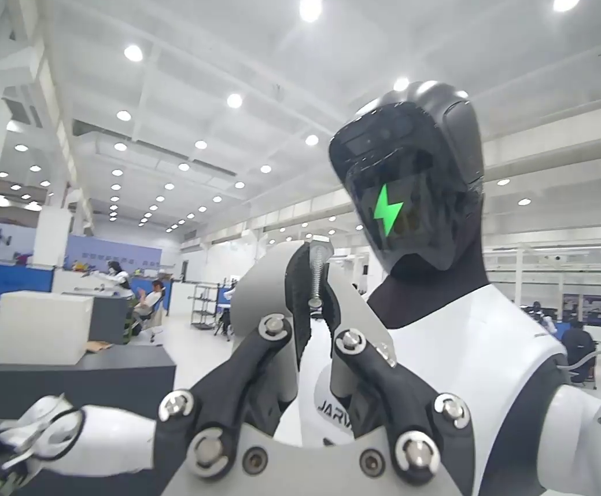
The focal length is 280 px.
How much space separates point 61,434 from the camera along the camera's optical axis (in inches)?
15.38

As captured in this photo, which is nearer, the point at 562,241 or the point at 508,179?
the point at 508,179

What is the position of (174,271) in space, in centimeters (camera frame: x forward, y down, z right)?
(727.6, 62.1, -327.4)

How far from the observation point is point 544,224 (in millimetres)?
5149

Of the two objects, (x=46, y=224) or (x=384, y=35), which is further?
(x=46, y=224)

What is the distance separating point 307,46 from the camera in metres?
3.493

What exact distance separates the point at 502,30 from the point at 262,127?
3.728 meters

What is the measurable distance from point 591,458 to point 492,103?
4694 mm

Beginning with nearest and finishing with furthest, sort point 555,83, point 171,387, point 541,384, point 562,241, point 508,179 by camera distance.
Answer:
point 541,384 < point 171,387 < point 555,83 < point 508,179 < point 562,241

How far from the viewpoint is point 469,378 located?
232 millimetres

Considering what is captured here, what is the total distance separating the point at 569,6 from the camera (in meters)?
2.327

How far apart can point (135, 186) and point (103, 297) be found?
4.996 m

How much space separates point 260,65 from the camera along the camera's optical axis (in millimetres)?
3893

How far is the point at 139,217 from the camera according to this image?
7652 mm

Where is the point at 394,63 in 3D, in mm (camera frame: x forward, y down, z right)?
(3457, -2292, 1168)

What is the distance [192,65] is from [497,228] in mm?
6415

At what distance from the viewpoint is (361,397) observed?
0.080 meters

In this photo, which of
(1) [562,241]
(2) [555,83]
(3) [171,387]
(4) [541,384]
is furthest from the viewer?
(1) [562,241]

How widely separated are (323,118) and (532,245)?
4.990 metres

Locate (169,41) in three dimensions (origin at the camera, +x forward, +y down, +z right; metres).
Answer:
(3.834, -2.778, -1.766)

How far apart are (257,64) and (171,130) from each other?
2.727 metres

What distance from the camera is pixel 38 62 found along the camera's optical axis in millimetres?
4120
